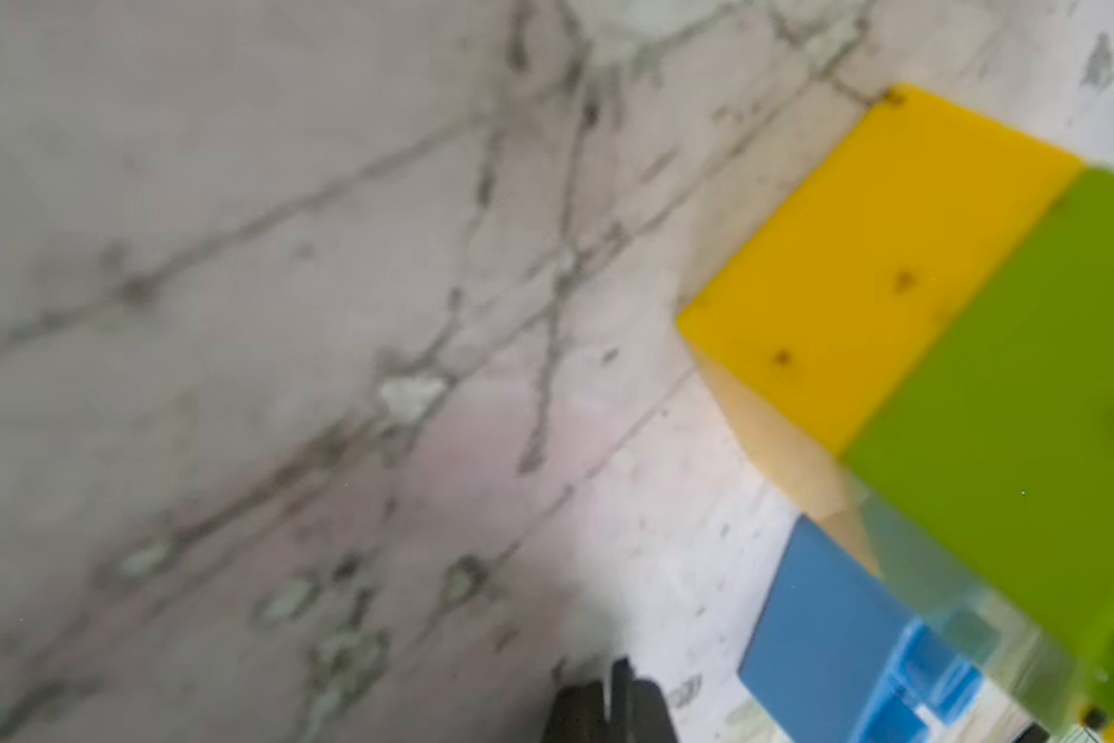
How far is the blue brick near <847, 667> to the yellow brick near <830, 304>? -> It comes to 6.5 cm.
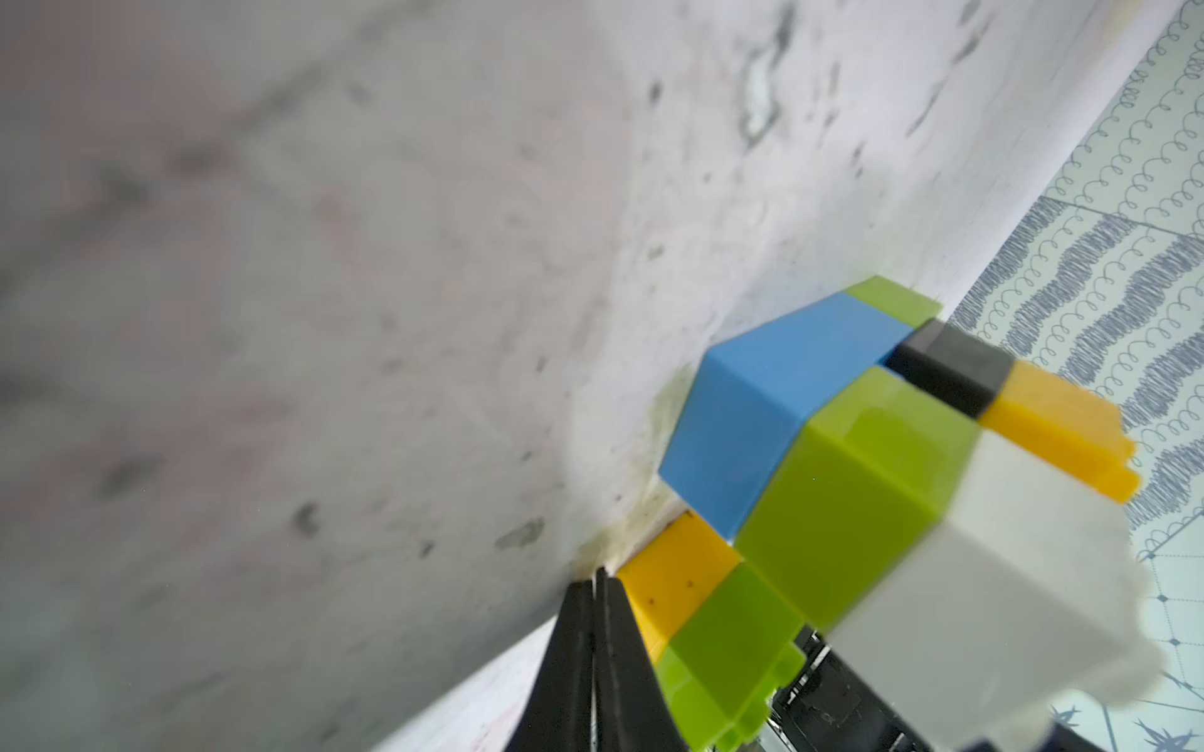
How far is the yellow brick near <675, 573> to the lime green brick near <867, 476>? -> It comes to 6.7 cm.
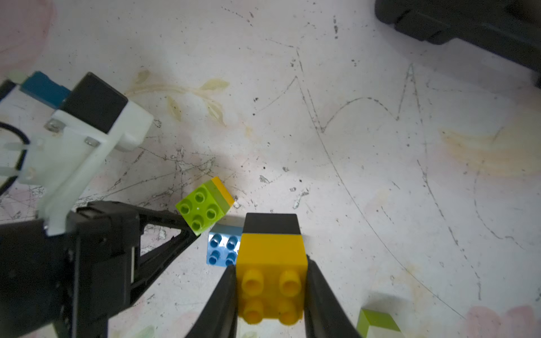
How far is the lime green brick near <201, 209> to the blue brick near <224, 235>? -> It comes to 3.9 cm.
